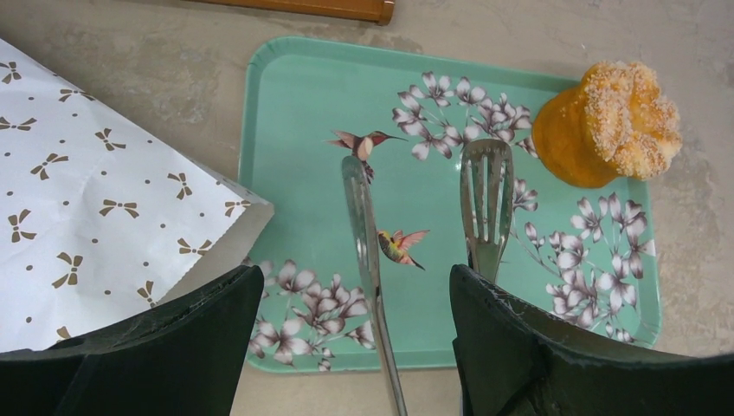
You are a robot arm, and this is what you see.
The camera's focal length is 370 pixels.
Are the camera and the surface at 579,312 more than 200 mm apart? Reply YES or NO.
YES
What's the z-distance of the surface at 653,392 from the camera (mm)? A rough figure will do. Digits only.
46
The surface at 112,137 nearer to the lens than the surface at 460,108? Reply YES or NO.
YES
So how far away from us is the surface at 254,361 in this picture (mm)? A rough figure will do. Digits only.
304
